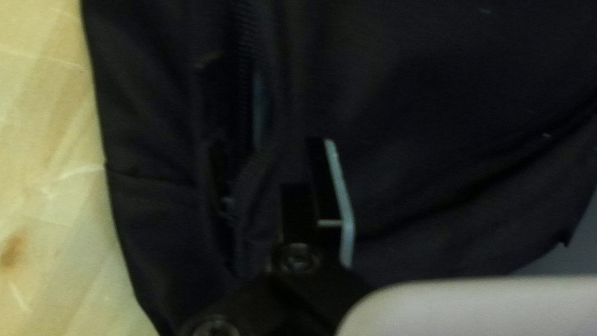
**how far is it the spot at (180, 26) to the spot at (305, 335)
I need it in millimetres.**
approx 161 millimetres

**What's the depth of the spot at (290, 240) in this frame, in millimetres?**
It's about 124 millimetres away.

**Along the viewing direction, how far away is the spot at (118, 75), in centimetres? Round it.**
Approximately 25 centimetres.

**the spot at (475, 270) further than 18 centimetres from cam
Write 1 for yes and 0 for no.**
1

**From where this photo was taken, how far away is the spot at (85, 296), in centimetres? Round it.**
It's about 31 centimetres away.

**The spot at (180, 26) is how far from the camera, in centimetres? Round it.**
Approximately 23 centimetres.

